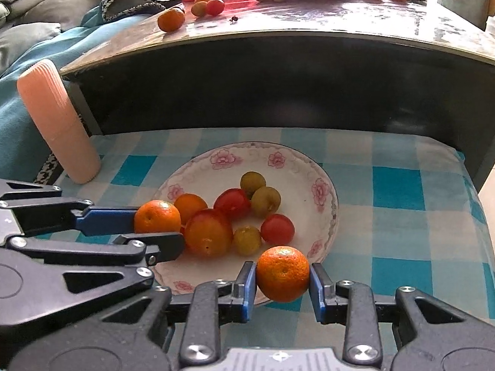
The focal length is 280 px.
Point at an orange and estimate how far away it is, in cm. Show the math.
Location: (281, 269)
Endpoints: (282, 246), (282, 302)
Size in pixels = 302 − 246 = 56 px
True size ≈ 2.9 cm
Depth = focal length × true size ÷ size in pixels = 280 × 2.9 ÷ 56 = 14.5 cm
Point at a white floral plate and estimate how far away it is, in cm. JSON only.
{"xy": [308, 196], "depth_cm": 27.0}
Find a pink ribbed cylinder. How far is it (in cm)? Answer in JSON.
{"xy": [61, 121], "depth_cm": 26.9}
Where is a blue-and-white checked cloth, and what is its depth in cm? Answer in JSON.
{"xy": [411, 215], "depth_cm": 25.8}
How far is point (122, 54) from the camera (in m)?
0.279
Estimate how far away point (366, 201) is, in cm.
27.6
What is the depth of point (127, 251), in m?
0.114
